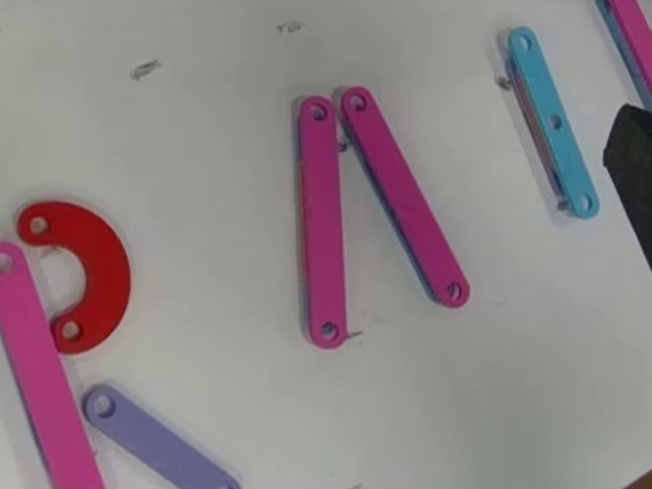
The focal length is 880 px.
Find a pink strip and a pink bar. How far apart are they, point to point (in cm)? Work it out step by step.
Pink strip: pixel (78, 485), depth ~ 38.0 cm
Pink bar: pixel (320, 151), depth ~ 45.8 cm
Offset across the image ~ 18.6 cm
Depth offset = 45.8 - 38.0 = 7.8 cm
Distance = sqrt(offset across the image**2 + depth offset**2) = sqrt(18.6**2 + 7.8**2) = 20.2 cm
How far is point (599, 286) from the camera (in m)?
0.517
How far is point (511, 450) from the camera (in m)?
0.472
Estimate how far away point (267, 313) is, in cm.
44.0
